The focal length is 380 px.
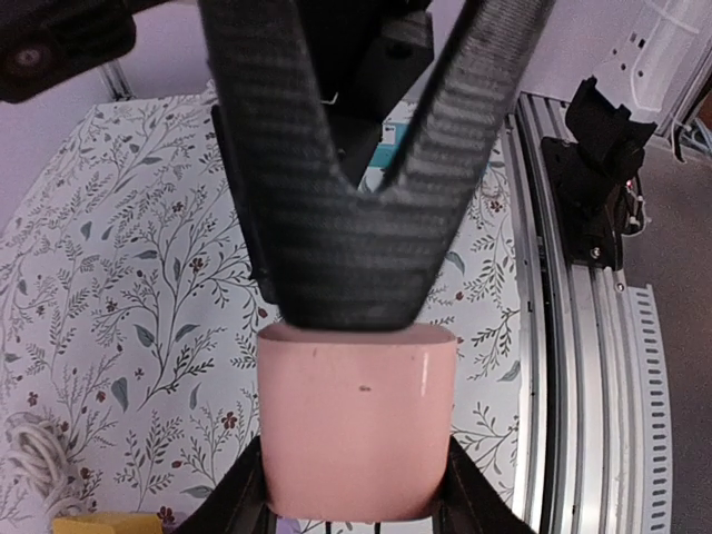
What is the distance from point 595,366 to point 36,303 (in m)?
0.612

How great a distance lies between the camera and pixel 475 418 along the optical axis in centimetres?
28.3

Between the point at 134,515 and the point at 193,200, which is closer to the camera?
the point at 134,515

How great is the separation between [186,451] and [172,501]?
4.7 cm

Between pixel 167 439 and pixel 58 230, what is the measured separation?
1.080ft

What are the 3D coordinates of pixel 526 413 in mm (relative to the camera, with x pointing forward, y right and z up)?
(286, 150, -131)

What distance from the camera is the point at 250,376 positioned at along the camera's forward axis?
30.7 cm

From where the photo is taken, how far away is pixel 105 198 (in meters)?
0.426

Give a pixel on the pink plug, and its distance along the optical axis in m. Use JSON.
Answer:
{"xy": [356, 417], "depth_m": 0.069}

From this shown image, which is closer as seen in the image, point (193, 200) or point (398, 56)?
point (398, 56)

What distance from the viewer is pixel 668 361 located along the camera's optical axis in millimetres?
291

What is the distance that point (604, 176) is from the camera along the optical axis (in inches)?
13.26

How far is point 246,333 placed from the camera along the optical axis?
32.8 centimetres

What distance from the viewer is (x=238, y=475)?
7.2 centimetres

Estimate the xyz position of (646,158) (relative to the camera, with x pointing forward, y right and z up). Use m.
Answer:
(0.450, 0.454, 0.158)

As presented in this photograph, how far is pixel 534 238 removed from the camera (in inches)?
15.56

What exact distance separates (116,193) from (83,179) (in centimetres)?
8.6

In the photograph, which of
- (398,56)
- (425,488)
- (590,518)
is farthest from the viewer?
(590,518)
